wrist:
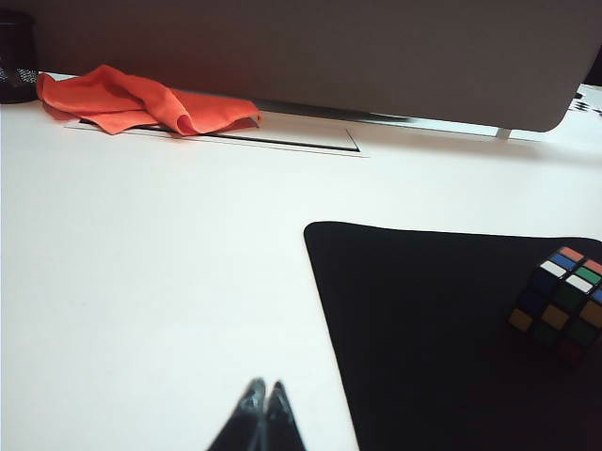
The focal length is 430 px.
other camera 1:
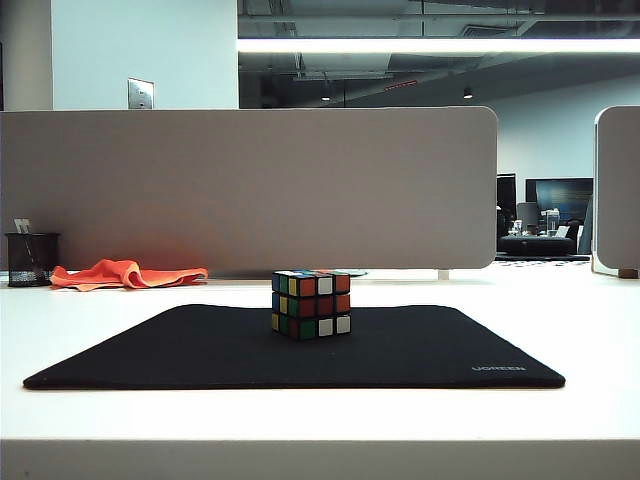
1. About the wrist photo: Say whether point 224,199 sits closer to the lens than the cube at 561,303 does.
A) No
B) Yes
A)
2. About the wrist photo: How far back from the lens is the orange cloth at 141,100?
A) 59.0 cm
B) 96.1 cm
A)
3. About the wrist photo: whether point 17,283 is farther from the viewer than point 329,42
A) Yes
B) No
B)
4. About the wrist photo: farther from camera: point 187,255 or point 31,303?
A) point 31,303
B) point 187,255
B)
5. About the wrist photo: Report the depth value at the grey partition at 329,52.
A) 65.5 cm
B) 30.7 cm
A)
